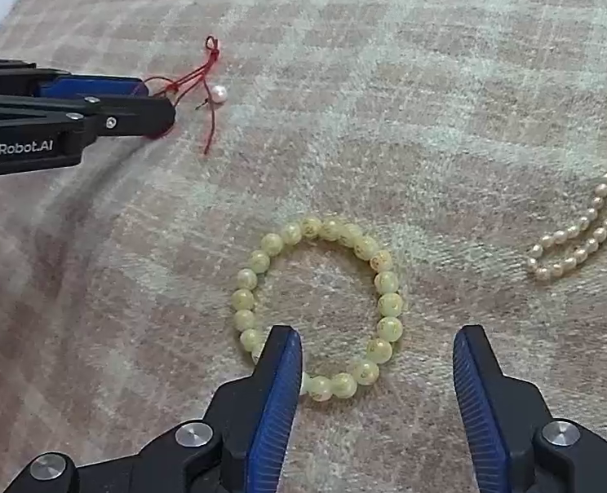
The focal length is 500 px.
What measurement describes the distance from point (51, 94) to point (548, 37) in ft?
0.748

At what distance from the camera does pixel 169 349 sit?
0.594 ft

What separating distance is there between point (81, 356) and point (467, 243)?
161 millimetres

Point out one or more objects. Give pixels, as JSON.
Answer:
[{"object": "yellow bead bracelet", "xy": [319, 309]}]

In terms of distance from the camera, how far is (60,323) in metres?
0.209

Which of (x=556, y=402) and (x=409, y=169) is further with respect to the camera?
(x=409, y=169)

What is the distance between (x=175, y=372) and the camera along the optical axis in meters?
0.176

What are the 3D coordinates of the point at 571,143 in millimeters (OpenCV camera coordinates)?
(91, -35, 152)

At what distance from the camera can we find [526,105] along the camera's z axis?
16.6 centimetres

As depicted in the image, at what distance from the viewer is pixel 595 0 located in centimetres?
17.4

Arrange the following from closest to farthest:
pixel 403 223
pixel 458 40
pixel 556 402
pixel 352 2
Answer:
1. pixel 556 402
2. pixel 403 223
3. pixel 458 40
4. pixel 352 2

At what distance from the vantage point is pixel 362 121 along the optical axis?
0.190 m

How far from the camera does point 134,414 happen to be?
17.6cm

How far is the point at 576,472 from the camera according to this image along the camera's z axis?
0.208ft

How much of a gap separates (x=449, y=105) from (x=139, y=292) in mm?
143

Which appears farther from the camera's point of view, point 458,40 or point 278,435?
point 458,40

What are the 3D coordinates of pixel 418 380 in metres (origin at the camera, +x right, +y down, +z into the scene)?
(0.033, 0.040, 0.142)

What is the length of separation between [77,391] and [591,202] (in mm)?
208
